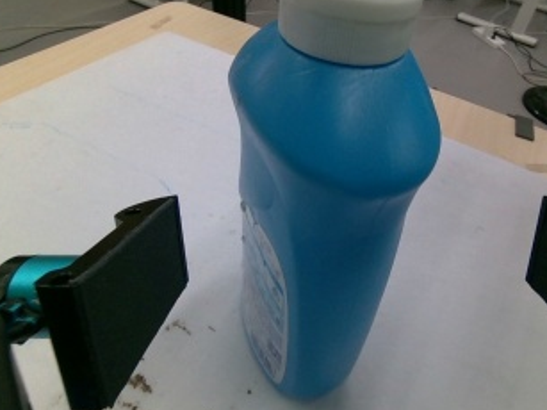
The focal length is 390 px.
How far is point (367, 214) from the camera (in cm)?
10.0
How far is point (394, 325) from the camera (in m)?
0.234
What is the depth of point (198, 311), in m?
0.225
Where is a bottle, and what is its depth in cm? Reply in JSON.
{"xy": [332, 93], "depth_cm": 8.9}
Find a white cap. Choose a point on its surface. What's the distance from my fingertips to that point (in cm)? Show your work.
Where the fingertips would meet: at (355, 230), depth ≈ 11.4 cm
White cap: at (346, 27), depth ≈ 8.1 cm
Forward = object depth - fingertip depth = 8.1 - 11.4 = -3.3 cm
Right of the fingertips ≈ -0.5 cm
Down from the fingertips ≈ -4.5 cm
Straight-line distance = √(forward² + right² + down²) = √((-3.3)² + (-0.5)² + (-4.5)²) = 5.6 cm
